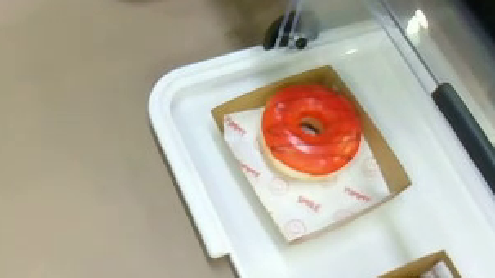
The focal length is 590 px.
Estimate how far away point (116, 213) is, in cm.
49.2
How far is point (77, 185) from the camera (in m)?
0.498
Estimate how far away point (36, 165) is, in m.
0.500
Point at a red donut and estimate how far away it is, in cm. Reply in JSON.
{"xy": [311, 125], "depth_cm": 52.3}
